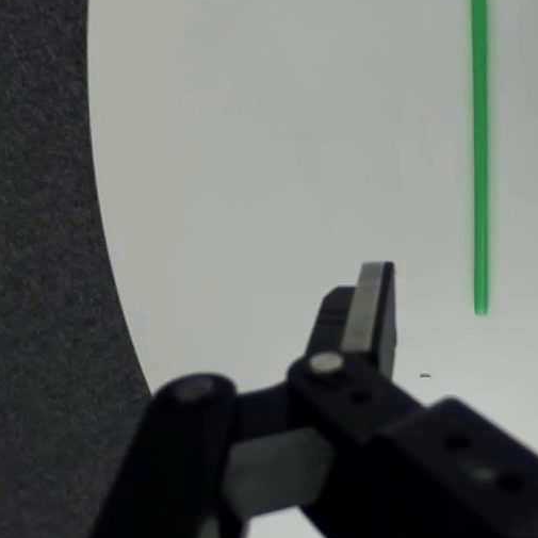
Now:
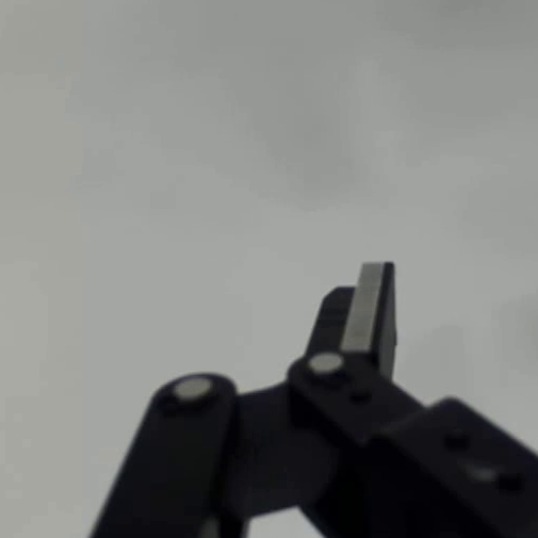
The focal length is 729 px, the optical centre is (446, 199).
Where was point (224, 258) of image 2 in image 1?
[297, 59]
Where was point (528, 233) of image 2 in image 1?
[435, 48]
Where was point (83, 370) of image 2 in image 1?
[232, 115]
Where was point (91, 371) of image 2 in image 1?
[236, 116]
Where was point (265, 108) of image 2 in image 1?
out of view
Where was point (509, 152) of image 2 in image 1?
[425, 9]
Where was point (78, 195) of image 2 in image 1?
[230, 28]
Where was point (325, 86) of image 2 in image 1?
out of view
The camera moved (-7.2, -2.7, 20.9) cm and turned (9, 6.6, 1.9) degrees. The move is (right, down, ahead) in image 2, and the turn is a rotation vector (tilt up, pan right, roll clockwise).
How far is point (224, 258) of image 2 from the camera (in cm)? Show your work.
Same point in image 1: (297, 59)
Lens distortion: small
Corrected for the turn = (297, 59) rotated by (-9, -6.6, -1.9) degrees = (208, 179)
Parallax in y = 179 - 258 = -79 px
Pixels from centre = 179 - 199 = -20 px
Depth = (focal length * move down - pixels from centre * move ahead) / parallax = (729 * (-2.7) - (-20) * 20.9) / (-79) = (-1968.3 - (-418)) / (-79) = -1550.3 / (-79) = 19.6 cm
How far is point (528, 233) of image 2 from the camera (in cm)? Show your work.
Same point in image 1: (435, 48)
Lens distortion: small
Corrected for the turn = (435, 48) rotated by (-9, -6.6, -1.9) degrees = (348, 166)
Parallax in x = 348 - 528 = -180 px
Pixels from centre = 348 - 446 = -98 px
Depth = (focal length * move right - pixels from centre * move ahead) / parallax = (729 * (-7.2) - (-98) * 20.9) / (-180) = (-5248.8 - (-2048.2)) / (-180) = -3200.6 / (-180) = 17.8 cm
